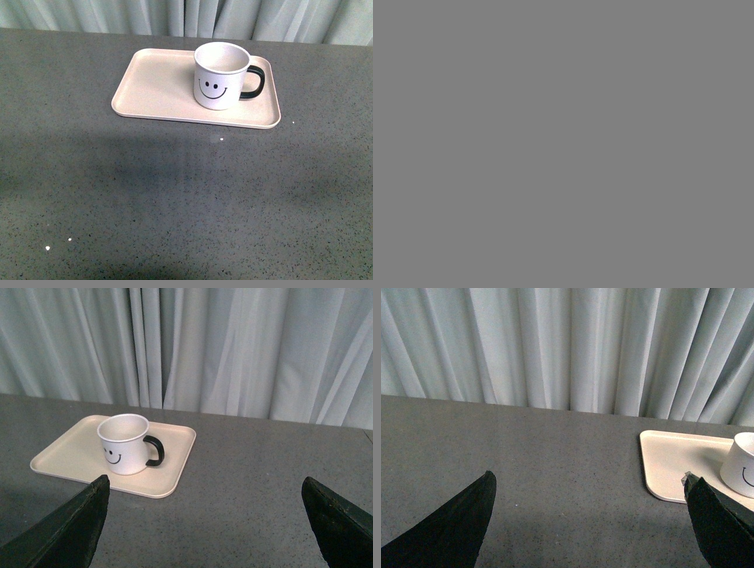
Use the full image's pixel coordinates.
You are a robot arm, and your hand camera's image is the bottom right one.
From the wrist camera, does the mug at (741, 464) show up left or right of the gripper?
right
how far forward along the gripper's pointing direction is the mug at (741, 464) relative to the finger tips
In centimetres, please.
23.0
